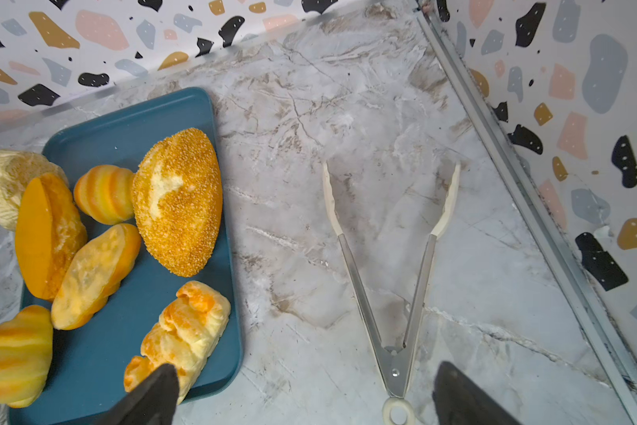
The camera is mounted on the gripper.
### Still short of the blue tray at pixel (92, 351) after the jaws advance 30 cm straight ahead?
No.

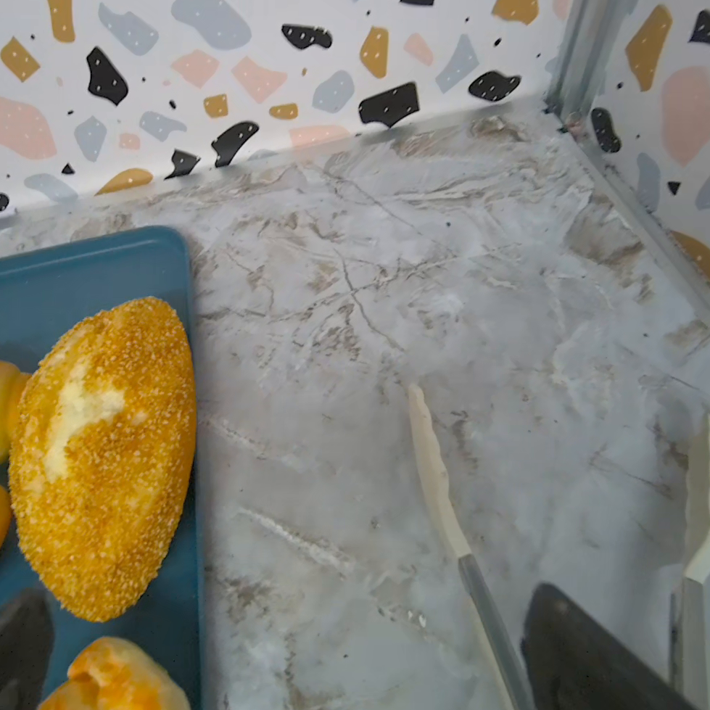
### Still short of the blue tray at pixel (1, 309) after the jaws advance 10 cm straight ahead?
Yes.

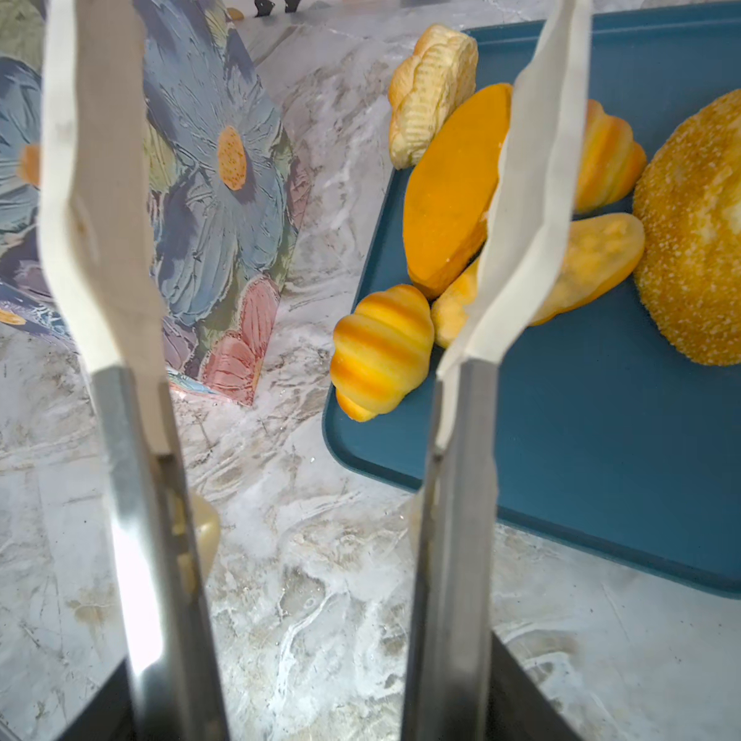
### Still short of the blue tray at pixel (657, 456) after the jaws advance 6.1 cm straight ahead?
Yes.

